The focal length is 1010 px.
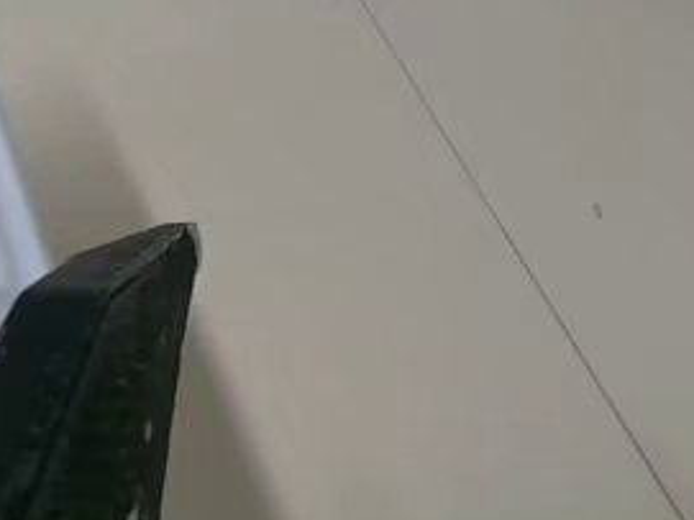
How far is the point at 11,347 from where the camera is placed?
75mm

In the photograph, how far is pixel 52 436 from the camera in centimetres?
6.7

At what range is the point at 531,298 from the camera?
0.901 ft

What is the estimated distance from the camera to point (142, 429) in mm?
86

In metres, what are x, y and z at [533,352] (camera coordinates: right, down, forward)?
(0.049, 0.024, 0.267)

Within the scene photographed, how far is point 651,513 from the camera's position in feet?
0.804

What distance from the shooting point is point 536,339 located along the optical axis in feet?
0.881

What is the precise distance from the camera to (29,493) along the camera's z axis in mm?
64

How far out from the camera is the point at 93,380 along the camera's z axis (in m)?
0.074

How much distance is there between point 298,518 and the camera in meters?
0.238
